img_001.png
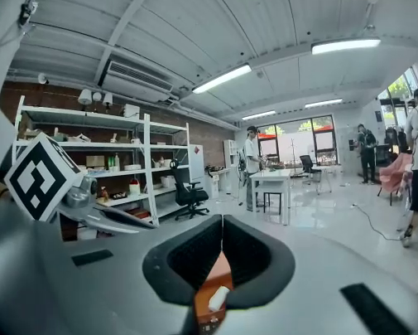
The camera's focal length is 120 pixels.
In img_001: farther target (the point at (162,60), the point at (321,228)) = the point at (162,60)
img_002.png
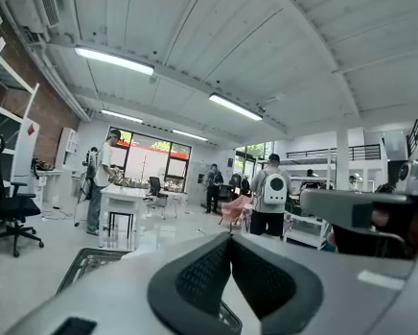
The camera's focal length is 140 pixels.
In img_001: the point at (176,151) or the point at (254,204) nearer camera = the point at (254,204)
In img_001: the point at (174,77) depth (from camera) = 2.06 m
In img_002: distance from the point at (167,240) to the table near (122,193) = 1.14 m
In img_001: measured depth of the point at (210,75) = 2.25 m
